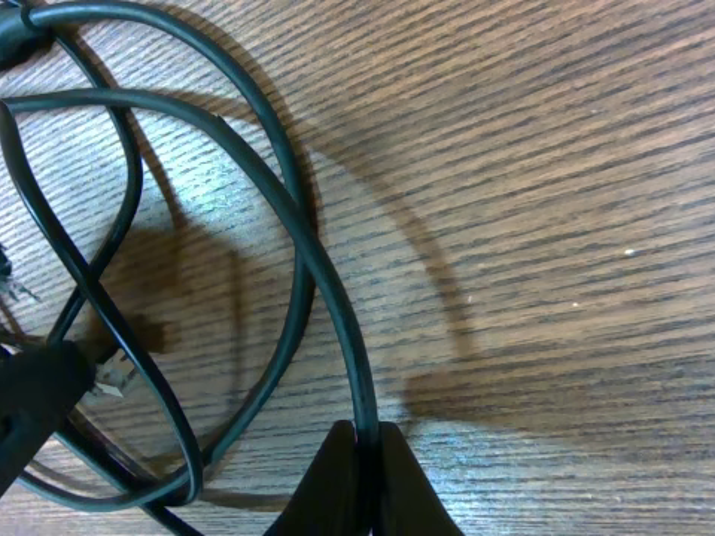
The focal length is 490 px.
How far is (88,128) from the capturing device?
129 mm

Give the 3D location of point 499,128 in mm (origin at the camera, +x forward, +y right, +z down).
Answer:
(88, 26, -26)

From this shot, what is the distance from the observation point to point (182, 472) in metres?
0.132

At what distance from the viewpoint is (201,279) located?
123 millimetres

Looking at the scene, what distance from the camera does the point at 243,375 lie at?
123mm

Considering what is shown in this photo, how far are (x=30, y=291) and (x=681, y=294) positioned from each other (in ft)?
0.562

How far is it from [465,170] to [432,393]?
0.047 m

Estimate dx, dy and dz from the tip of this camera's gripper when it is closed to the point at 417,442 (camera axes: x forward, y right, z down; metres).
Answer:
(0.012, 0.011, 0.004)

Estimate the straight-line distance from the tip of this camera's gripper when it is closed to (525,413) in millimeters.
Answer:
32

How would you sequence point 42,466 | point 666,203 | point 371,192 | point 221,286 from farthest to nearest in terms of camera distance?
point 42,466, point 221,286, point 371,192, point 666,203

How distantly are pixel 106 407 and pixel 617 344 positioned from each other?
139 mm

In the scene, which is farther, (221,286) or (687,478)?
(221,286)

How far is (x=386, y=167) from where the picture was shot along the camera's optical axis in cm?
9.8

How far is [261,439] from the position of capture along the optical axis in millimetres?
124

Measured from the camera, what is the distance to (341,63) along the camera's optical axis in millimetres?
98

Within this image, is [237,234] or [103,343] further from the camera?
[103,343]

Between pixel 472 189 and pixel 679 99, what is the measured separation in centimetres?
3.6

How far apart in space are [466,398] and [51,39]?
13.7 cm

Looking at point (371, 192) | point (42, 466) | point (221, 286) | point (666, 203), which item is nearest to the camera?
point (666, 203)

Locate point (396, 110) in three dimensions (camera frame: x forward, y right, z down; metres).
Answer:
(0.095, 0.008, -0.031)

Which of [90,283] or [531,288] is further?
[90,283]

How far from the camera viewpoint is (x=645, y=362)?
0.279 ft

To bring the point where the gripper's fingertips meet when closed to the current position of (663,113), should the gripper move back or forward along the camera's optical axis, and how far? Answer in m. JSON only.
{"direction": "back", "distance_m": 0.018}

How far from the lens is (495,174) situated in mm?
90

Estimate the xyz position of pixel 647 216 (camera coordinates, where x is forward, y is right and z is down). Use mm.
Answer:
(81, 50, -9)

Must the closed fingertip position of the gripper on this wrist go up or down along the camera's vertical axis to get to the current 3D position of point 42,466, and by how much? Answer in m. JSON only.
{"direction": "down", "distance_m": 0.033}

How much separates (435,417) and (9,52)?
0.140 meters
